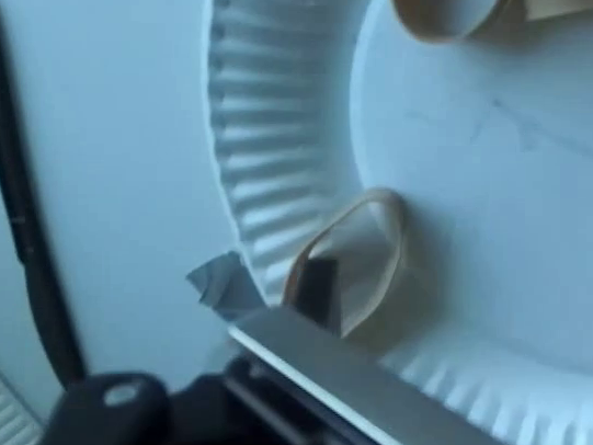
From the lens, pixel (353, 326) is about 25 cm away.
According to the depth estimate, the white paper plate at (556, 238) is 22 cm from the camera.
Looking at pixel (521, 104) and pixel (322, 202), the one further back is pixel (322, 202).
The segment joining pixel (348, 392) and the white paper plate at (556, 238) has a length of 13 cm.
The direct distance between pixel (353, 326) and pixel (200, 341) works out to 9 cm.
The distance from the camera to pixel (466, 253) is 23 cm.
